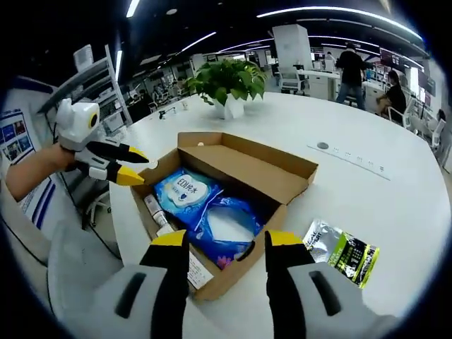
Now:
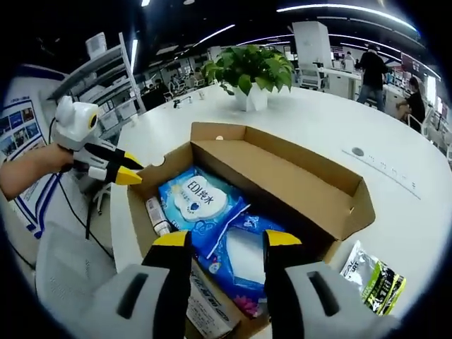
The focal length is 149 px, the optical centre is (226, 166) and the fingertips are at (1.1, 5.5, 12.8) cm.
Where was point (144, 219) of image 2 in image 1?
[145, 210]
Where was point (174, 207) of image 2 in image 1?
[168, 199]
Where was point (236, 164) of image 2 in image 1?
[214, 163]
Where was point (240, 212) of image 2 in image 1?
[216, 195]
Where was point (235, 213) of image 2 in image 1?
[212, 196]
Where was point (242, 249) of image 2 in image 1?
[218, 219]
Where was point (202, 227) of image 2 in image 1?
[190, 210]
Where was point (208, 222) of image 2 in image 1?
[194, 206]
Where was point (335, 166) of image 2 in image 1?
[295, 158]
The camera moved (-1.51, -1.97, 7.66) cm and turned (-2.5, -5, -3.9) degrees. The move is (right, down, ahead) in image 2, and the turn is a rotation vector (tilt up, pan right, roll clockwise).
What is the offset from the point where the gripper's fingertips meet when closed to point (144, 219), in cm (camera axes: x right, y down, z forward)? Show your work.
In image 1: (145, 210)
Lens distortion: too large to triangulate
Depth by eye: about 20.9 cm
Right of the camera: about -13.6 cm
Down from the camera: about 8.7 cm
Offset = (right, down, depth) - fingertips = (-13.6, 8.7, 20.9) - (1.1, 5.5, 12.8) = (-14.7, 3.2, 8.1) cm
Would the fingertips close on that exact spot? no
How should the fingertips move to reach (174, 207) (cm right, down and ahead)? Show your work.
In image 1: (168, 199)
Lens distortion: small
Without the rotation = (168, 199) rotated by (2.5, 5, 3.9) degrees = (181, 188)
Parallax in y = 188 - 207 = -19 px
Pixels from centre = 188 - 166 = 22 px
Depth = (focal length * move down - pixels from centre * move ahead) / parallax = (149 * (-1.97) - 22 * 7.66) / (-19) = (-293.53 - 168.52) / (-19) = -462.05 / (-19) = 24.3 cm
Right of the camera: about -9.1 cm
Down from the camera: about 7.1 cm
Offset = (right, down, depth) - fingertips = (-9.1, 7.1, 24.3) - (1.1, 5.5, 12.8) = (-10.2, 1.6, 11.5) cm
Would the fingertips close on that exact spot? no
